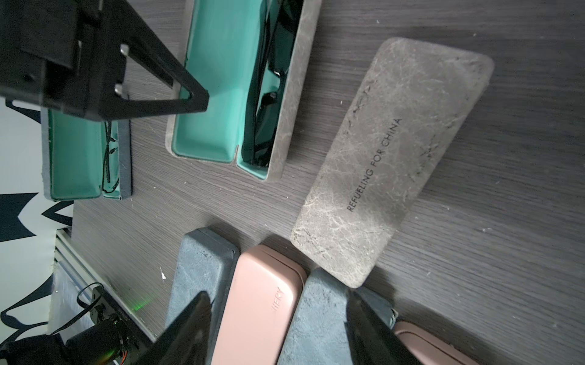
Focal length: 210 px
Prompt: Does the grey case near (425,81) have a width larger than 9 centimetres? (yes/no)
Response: no

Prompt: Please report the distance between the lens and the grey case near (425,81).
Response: 12.7 centimetres

